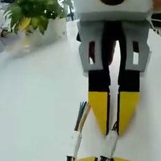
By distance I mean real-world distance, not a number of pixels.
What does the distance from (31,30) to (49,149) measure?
56.2 cm

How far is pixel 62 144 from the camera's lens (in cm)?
14.6

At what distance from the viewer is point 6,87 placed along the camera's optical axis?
335 mm

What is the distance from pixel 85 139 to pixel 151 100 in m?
0.114

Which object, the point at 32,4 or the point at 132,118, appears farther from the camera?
the point at 32,4

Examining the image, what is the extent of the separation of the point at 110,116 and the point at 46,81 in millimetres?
180

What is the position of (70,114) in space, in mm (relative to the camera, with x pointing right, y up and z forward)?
(-15, -49, 189)

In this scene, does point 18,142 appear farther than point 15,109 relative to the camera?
No

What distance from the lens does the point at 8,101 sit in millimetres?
265

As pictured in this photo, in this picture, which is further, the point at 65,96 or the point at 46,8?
the point at 46,8

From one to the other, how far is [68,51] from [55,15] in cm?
27.5

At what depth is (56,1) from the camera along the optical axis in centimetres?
51.6

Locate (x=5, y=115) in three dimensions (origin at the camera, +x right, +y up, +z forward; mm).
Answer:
(-158, -63, 227)

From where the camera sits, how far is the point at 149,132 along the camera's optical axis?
129 millimetres

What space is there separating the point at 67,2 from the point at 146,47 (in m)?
0.630

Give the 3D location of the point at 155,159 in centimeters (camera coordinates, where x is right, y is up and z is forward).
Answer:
(7.4, -8.2, 9.8)

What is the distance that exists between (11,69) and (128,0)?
488mm

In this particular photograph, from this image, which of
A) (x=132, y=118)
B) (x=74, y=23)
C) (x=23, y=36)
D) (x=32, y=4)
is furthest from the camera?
(x=74, y=23)

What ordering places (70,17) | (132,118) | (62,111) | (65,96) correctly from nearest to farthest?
(132,118)
(62,111)
(65,96)
(70,17)

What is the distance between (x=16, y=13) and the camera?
1.636 feet

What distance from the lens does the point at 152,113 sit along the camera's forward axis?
0.152 metres

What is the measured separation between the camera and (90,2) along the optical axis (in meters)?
0.102

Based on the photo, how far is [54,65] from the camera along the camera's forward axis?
37.1 cm
